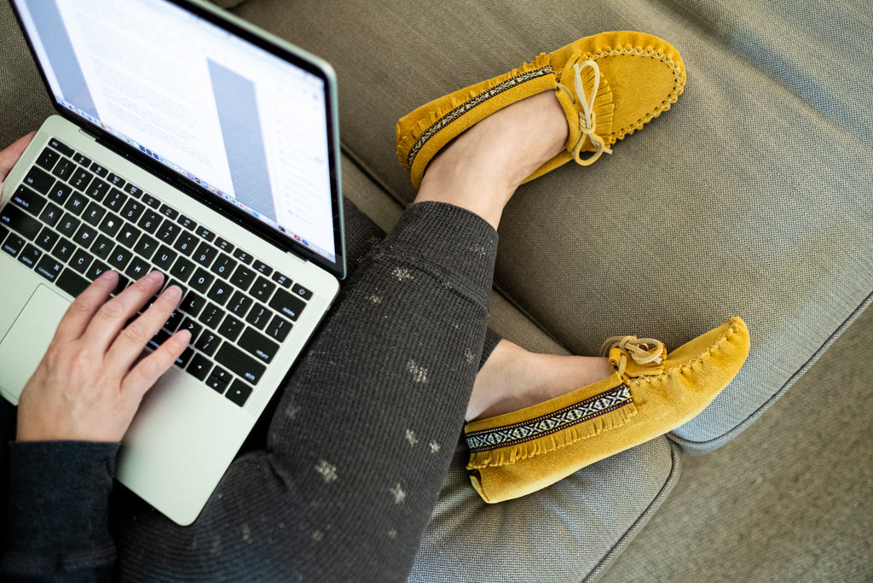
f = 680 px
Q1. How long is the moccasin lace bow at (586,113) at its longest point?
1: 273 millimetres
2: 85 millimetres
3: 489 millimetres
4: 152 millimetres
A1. 2: 85 millimetres

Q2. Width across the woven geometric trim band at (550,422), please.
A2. 14 millimetres

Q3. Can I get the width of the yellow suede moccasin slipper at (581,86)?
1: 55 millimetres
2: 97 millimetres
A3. 2: 97 millimetres

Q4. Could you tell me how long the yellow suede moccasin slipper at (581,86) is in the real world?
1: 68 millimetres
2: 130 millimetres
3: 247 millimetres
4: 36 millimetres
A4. 3: 247 millimetres

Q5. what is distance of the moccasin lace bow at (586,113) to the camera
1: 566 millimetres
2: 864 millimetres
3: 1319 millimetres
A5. 1: 566 millimetres

